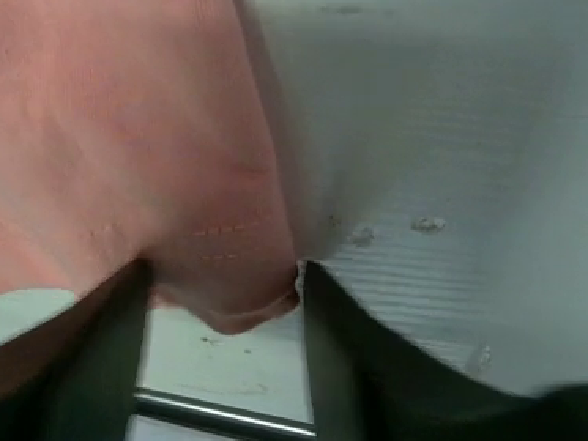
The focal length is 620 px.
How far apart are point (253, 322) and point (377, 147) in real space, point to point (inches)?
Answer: ~2.4 inches
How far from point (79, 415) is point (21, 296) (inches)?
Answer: Just about 5.2 inches.
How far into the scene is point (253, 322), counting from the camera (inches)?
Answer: About 6.2 inches.
